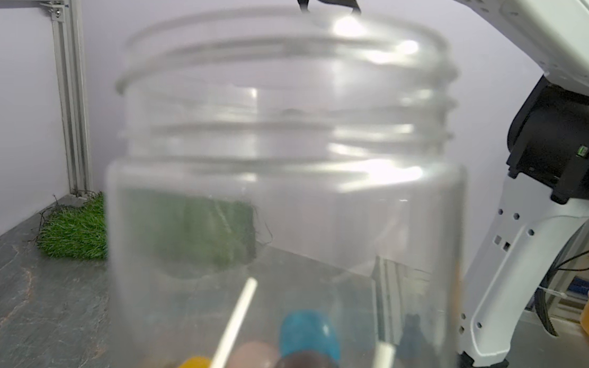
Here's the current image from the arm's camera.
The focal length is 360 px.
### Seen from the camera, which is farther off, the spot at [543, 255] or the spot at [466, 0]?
The spot at [543, 255]

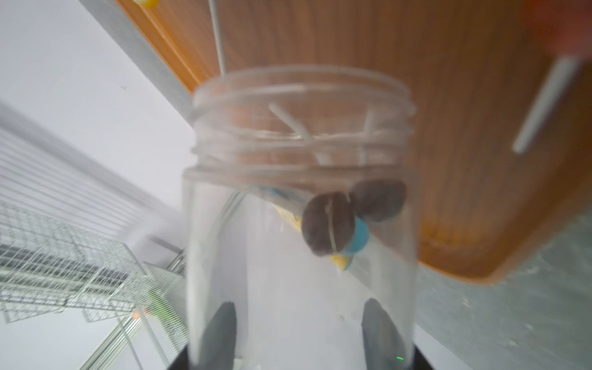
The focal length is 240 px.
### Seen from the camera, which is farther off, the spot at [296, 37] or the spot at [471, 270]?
The spot at [471, 270]

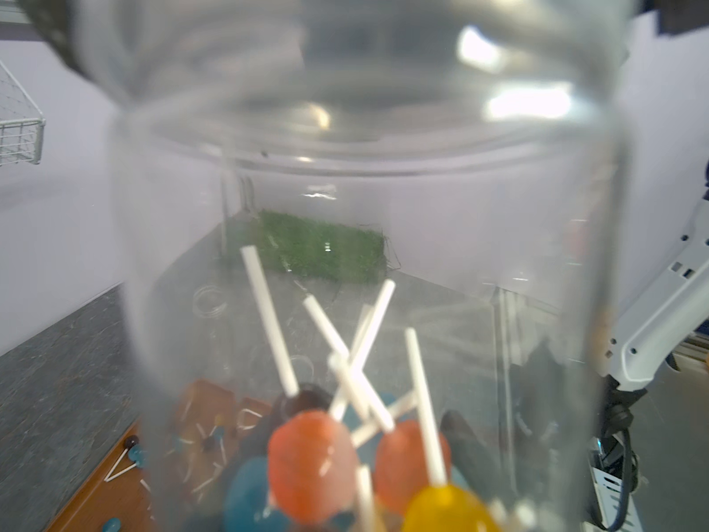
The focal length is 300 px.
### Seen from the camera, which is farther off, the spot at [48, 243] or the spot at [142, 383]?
The spot at [48, 243]

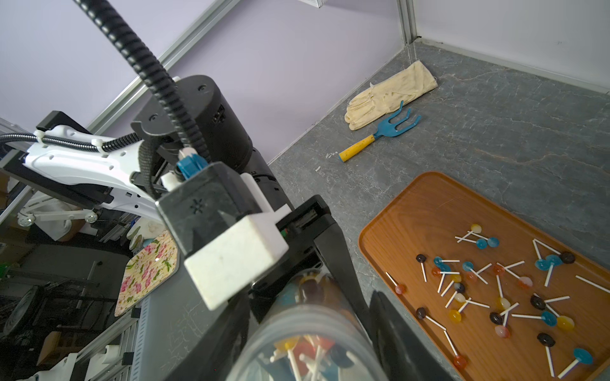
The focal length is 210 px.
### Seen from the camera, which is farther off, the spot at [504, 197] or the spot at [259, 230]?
The spot at [504, 197]

